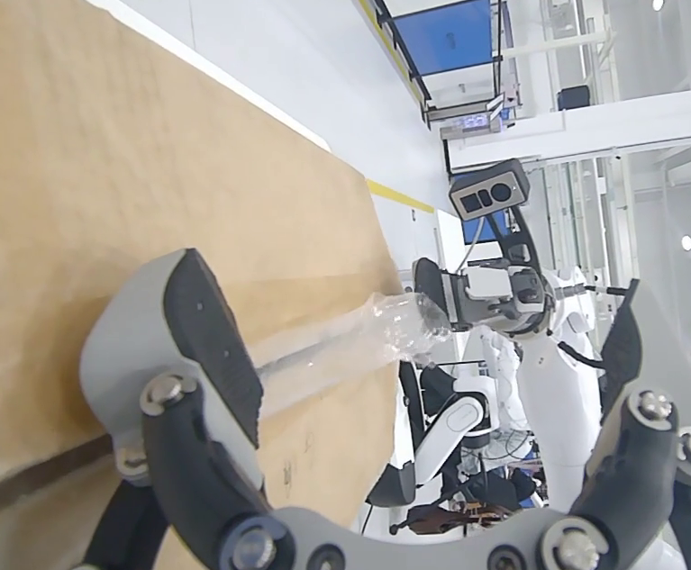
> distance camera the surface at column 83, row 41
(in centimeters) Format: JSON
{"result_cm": 12.5}
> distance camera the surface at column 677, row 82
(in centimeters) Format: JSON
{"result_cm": 529.0}
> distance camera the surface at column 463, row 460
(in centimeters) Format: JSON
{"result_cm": 238.7}
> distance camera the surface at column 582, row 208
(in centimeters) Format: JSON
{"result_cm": 645.9}
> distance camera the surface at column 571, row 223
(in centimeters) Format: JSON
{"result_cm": 658.3}
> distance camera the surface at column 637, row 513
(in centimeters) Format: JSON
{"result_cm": 5.9}
